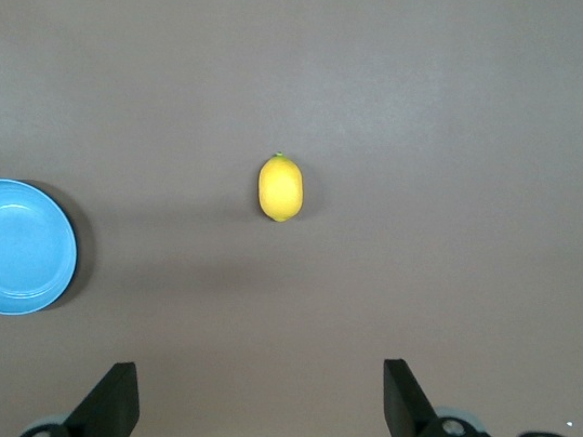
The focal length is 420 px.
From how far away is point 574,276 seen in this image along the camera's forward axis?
0.63 m

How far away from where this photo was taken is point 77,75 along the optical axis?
0.58 m

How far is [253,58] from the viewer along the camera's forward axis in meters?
0.57

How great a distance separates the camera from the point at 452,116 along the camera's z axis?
589mm

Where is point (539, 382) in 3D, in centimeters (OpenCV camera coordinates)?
(38.9, 25.7, 65.6)

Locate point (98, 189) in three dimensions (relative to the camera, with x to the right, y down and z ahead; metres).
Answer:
(-0.280, -0.042, 0.603)

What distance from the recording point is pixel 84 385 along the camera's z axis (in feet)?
2.15

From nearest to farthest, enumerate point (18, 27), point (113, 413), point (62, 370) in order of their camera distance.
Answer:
point (113, 413), point (18, 27), point (62, 370)

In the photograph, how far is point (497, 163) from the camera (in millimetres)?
600

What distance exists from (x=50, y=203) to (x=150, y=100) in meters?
0.21

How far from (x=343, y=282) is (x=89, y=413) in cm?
53.2

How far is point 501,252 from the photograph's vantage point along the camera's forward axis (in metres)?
0.62

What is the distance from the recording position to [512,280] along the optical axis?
0.63m

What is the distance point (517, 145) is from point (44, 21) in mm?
684

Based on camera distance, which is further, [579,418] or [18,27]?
[579,418]

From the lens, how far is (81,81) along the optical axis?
57.9 cm

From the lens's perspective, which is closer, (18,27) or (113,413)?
(113,413)

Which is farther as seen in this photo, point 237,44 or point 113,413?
point 237,44

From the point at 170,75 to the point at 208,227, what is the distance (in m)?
0.22

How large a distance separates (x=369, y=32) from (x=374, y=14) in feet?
0.08

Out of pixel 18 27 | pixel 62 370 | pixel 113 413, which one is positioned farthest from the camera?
pixel 62 370

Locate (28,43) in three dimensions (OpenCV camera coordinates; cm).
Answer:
(-36.5, -24.2, 57.0)

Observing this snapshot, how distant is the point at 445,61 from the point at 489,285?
1.096 ft
